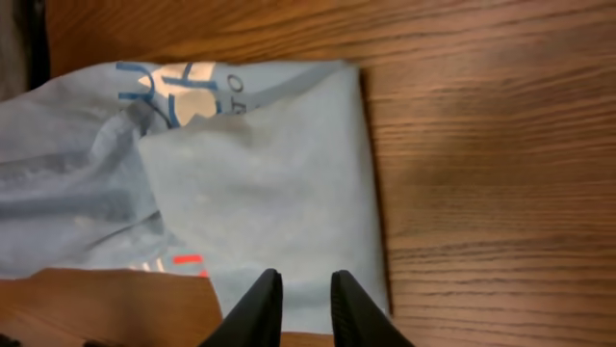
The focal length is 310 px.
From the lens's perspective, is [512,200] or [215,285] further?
[215,285]

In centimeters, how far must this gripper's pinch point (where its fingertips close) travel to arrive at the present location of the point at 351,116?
12.9

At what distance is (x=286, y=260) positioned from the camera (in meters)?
0.233

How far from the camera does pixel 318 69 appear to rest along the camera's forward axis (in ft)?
0.716

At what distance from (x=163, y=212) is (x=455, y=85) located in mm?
232

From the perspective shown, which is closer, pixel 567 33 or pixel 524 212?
pixel 567 33

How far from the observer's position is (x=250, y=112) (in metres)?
0.225

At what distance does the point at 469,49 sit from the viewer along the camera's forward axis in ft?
0.581

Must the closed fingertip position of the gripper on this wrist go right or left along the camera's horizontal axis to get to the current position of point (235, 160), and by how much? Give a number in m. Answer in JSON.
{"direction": "left", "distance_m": 0.049}

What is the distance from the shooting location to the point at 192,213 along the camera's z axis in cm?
24.6

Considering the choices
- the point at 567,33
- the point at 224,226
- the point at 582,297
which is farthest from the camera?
the point at 224,226

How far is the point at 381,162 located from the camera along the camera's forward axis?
0.213 m

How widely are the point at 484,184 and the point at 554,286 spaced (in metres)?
0.073

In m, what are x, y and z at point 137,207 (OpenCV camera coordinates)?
(-0.151, 0.032, 0.280)

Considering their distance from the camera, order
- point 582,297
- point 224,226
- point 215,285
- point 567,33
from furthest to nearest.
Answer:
point 215,285 > point 224,226 > point 582,297 > point 567,33

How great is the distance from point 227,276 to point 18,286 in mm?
528

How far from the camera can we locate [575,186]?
170 millimetres

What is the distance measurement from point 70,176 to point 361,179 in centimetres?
24.1

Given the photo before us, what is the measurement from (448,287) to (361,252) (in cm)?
6.4

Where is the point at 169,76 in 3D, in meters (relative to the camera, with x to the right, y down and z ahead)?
(-0.116, -0.082, 0.266)

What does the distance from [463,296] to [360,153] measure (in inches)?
4.69

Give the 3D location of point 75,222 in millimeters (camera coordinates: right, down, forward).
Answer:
(-200, 44, 269)

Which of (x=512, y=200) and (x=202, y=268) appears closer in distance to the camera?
(x=512, y=200)

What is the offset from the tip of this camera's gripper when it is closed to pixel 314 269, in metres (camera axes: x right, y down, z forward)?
(0.007, 0.036, 0.133)

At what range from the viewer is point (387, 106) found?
8.02 inches

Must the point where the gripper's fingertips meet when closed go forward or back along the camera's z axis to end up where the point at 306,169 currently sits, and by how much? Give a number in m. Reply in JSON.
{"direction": "forward", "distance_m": 0.116}

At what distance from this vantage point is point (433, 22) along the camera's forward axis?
0.182 meters
